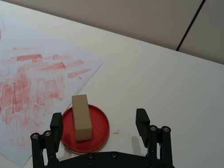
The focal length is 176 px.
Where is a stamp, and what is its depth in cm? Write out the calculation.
Position in the image: (80, 117)
Endpoints: (79, 95), (84, 140)
Size in the image = √((84 - 79)² + (140 - 95)²) = 45 px
Real size ≈ 5.5 cm
Depth = focal length × real size / size in the image = 176 × 5.5 / 45 = 21.5 cm
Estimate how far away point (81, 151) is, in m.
0.208
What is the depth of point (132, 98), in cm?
27.7
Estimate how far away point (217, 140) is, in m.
0.238
